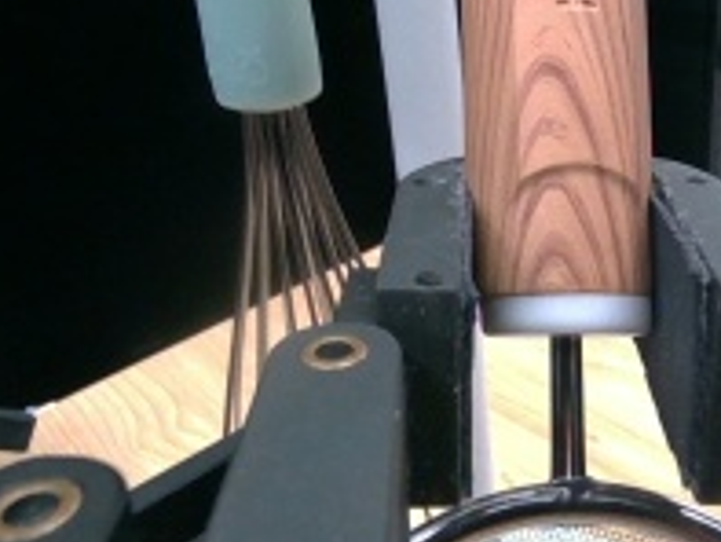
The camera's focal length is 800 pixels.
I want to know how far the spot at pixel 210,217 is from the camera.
140.5 cm

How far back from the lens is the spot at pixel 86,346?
137.5 cm

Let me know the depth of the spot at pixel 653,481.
43.4 cm

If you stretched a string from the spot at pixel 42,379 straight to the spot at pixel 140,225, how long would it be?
27.8 cm

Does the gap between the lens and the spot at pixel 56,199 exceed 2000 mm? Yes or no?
no

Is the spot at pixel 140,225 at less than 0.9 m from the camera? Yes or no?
no

